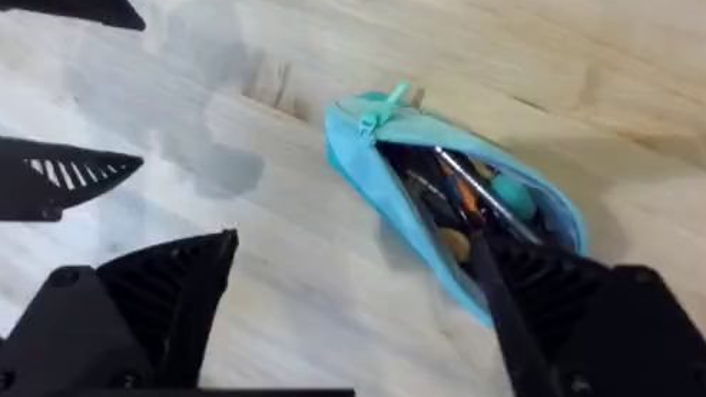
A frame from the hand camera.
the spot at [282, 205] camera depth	19.6 inches
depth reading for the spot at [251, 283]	20.1 inches
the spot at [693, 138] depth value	16.1 inches
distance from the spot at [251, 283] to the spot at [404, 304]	5.9 inches
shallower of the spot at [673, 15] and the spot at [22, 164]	the spot at [22, 164]
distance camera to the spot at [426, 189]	17.0 inches
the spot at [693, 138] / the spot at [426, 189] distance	8.3 inches
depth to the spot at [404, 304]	18.6 inches
